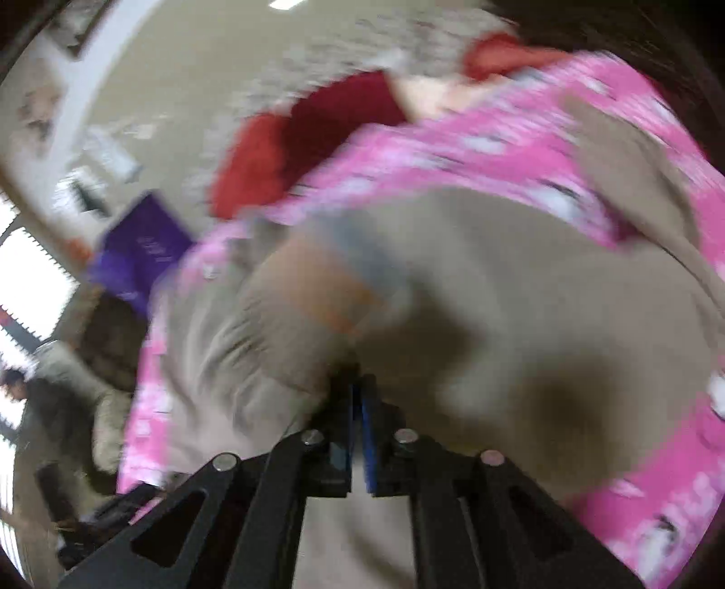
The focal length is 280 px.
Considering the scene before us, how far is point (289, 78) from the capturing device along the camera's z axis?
61.9 centimetres

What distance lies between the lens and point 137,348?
205.9 centimetres

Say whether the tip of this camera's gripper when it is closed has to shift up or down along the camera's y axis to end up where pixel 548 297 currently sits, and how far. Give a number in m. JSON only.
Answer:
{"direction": "up", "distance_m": 0.043}

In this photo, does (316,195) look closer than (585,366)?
No

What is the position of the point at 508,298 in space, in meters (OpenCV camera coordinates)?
(0.090, -0.006, 0.140)

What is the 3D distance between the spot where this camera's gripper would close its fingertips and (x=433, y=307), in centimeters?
6.5

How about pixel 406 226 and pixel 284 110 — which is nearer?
pixel 406 226

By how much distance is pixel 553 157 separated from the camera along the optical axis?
0.18m

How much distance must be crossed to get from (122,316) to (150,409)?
237.2 centimetres

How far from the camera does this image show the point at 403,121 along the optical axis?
48.2 centimetres

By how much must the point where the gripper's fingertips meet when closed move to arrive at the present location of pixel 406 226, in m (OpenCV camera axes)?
(0.035, -0.089, 0.040)

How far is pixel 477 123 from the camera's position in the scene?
0.27m

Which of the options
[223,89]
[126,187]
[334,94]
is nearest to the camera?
[334,94]

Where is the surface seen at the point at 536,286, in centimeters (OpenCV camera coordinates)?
(11.0, -1.4, 13.7)

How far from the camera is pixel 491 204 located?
154 mm

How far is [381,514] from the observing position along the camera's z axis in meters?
0.14

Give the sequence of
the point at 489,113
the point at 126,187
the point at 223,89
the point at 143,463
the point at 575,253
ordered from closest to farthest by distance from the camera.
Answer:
the point at 575,253 < the point at 489,113 < the point at 143,463 < the point at 223,89 < the point at 126,187

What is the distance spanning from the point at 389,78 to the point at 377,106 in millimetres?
94

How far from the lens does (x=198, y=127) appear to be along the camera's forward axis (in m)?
0.90

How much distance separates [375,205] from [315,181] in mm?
278

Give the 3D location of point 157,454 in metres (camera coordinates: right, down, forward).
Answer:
(-0.291, 0.219, 0.301)

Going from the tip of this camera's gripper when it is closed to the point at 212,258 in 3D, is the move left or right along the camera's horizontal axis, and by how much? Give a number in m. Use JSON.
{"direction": "left", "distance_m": 0.227}

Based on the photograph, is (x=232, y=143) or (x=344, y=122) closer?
(x=344, y=122)

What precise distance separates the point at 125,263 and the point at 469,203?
0.76m

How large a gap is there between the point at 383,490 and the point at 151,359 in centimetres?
54.3

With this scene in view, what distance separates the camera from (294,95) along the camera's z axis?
24.17 inches

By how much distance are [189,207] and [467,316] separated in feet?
4.05
